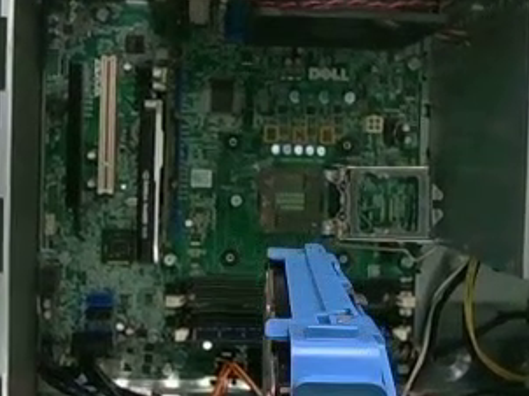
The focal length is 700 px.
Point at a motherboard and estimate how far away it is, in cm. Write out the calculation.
Position in the image: (200, 148)
Edges: (233, 356), (241, 4)
Size in the image = √((241 - 233)² + (356 - 4)²) = 352 px
Physical size ≈ 22.1 cm
Depth = focal length · physical size / size in the image = 700 · 22.1 / 352 = 43.9 cm
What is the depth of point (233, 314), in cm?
44.6
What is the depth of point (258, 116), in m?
0.452
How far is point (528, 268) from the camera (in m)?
0.327
